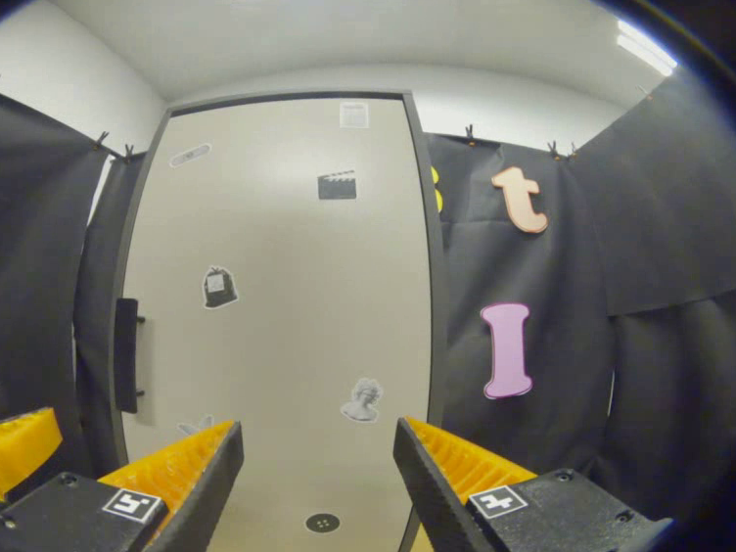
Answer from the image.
1. Okay, point 327,379 versus point 115,195: which one's closer to the camera?
a: point 327,379
b: point 115,195
a
2. please estimate depth for point 276,401
a: 26.7 centimetres
b: 45.6 centimetres
a
3. Let me check the distance from point 247,185 to point 152,496.
a: 34.3 centimetres
b: 73.8 centimetres
a
